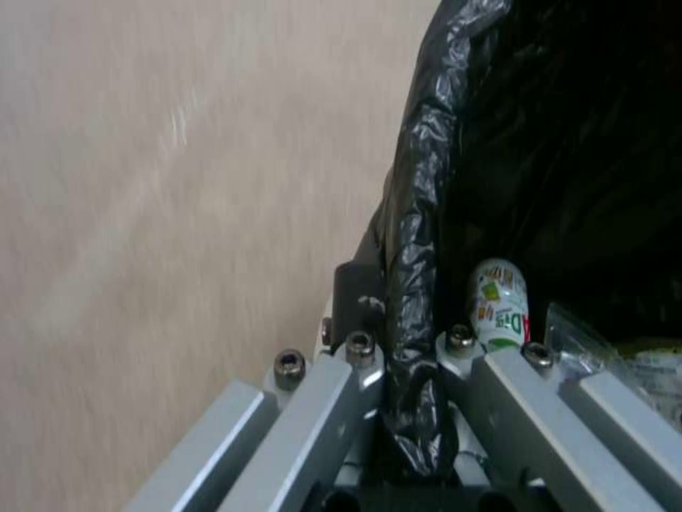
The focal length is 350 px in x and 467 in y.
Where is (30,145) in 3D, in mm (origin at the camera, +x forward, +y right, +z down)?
(471, -423, -116)

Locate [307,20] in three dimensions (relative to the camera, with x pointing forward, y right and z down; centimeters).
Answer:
(61.4, -5.7, -31.6)

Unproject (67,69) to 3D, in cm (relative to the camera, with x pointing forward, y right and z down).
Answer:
(53.1, -41.9, -21.9)

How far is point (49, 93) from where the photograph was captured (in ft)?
1.672

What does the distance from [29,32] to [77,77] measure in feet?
0.408

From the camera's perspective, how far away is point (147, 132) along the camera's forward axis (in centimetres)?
49.0

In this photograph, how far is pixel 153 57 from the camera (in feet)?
1.816

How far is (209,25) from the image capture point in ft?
1.943

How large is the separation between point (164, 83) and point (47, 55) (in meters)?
0.193

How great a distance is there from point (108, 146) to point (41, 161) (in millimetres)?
83

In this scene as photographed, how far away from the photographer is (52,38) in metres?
0.556

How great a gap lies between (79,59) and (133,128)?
15.7 centimetres

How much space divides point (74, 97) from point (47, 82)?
5.2cm

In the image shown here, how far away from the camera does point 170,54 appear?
55.9cm

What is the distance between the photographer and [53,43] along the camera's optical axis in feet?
1.810

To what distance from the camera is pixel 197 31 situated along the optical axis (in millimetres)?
585

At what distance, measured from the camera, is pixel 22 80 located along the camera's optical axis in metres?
0.516
